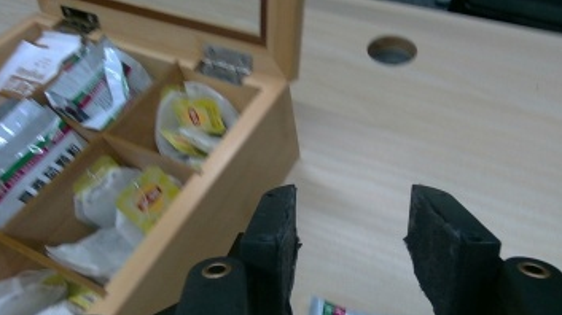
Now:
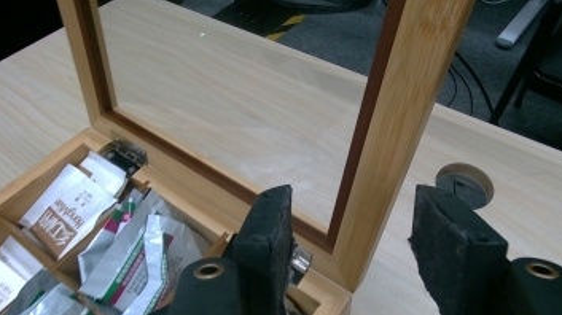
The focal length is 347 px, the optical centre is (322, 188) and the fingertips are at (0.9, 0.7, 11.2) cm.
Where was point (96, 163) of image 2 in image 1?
[50, 38]
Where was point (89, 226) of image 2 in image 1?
[52, 74]
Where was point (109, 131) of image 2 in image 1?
[58, 7]
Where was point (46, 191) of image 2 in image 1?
[7, 64]
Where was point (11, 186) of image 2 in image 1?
out of view
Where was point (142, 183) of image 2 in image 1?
[96, 39]
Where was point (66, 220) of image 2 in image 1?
[29, 79]
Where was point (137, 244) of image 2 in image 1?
[98, 72]
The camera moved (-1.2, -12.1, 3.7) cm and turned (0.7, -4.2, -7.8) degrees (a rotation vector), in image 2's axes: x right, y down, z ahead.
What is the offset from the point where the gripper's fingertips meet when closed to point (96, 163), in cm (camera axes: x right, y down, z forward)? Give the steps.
Match in image 1: (50, 38)
Lens distortion: small
Without the rotation = (50, 38) rotated by (-0.7, 4.2, 7.8) degrees = (111, 18)
Parallax in y = 18 − 163 = -145 px
Pixels from centre = 18 − 188 = -170 px
Depth = (focal length × move down − pixels from centre × move ahead) ÷ parallax = (347 × (-12.1) − (-170) × 3.7) ÷ (-145) = (-4198.7 − (-629)) ÷ (-145) = -3569.7 ÷ (-145) = 24.6 cm
Right of the camera ≈ -16.2 cm
Down from the camera ≈ -1.8 cm
Offset = (right, down, depth) − fingertips = (-16.2, -1.8, 24.6) − (0.9, 0.7, 11.2) = (-17.1, -2.5, 13.4) cm
Between the fingers? no
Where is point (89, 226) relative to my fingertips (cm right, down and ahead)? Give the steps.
Match in image 1: (52, 74)
Lens distortion: small
Without the rotation = (52, 74) rotated by (-0.7, 4.2, 7.8) degrees = (108, 52)
Parallax in y = 52 − 226 = -174 px
Pixels from centre = 52 − 188 = -136 px
Depth = (focal length × move down − pixels from centre × move ahead) ÷ parallax = (347 × (-12.1) − (-136) × 3.7) ÷ (-174) = (-4198.7 − (-503.2)) ÷ (-174) = -3695.5 ÷ (-174) = 21.2 cm
Right of the camera = (x − centre x) × depth ÷ focal length = (89 − 322) × 21.2 ÷ 347 = -14.2 cm
Down from the camera = (y − centre y) × depth ÷ focal length = (226 − 188) × 21.2 ÷ 347 = 2.3 cm
Offset = (right, down, depth) − fingertips = (-14.2, 2.3, 21.2) − (0.9, 0.7, 11.2) = (-15.1, 1.6, 10.0) cm
Between the fingers? no
